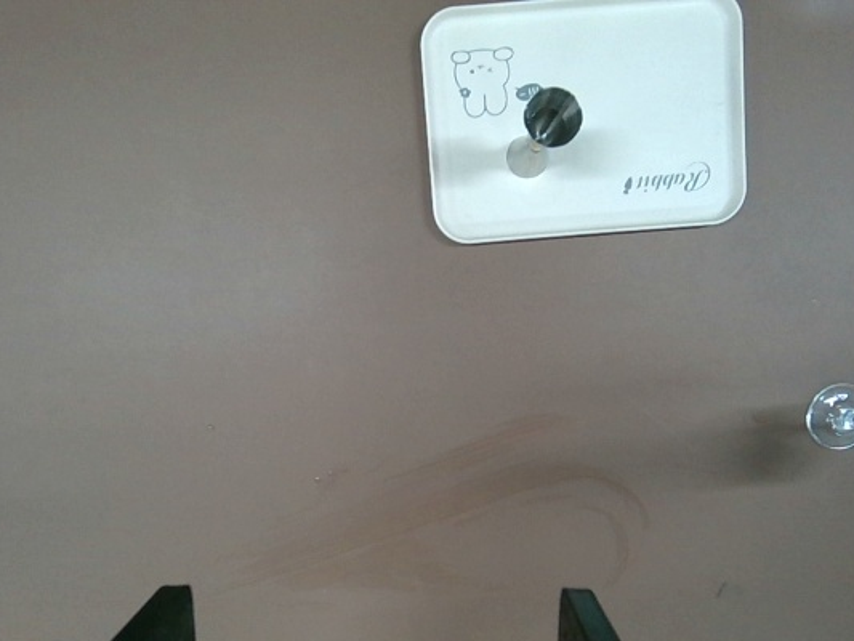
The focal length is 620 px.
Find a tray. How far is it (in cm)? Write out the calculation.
Pixel: (651, 88)
Edges: (426, 127), (744, 104)
Size in the image = sqrt((744 - 426)^2 + (127 - 104)^2) = 319 px
Actual size ≈ 31.1 cm
Depth = focal length * actual size / size in the image = 620 * 31.1 / 319 = 60.4 cm
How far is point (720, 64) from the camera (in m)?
0.598
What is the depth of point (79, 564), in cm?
65.0
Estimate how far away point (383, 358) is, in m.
0.629
